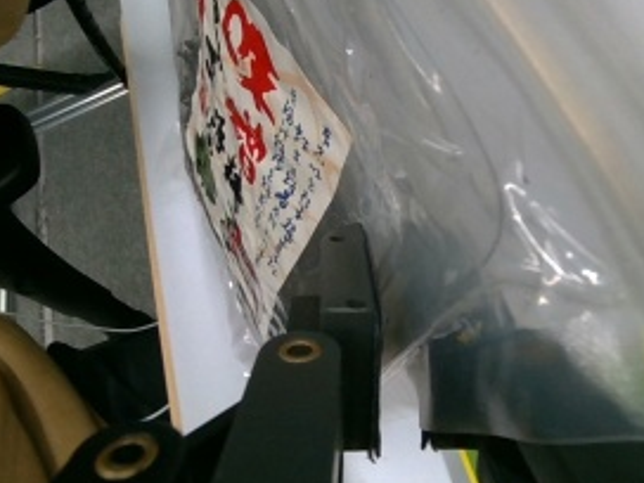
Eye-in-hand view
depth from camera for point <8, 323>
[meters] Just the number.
0.375
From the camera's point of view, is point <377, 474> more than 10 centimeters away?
yes
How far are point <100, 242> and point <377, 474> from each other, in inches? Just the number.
43.9
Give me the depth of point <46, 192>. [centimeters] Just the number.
131.1
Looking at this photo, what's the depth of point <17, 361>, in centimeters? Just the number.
34.6
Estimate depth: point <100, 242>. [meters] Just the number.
1.202
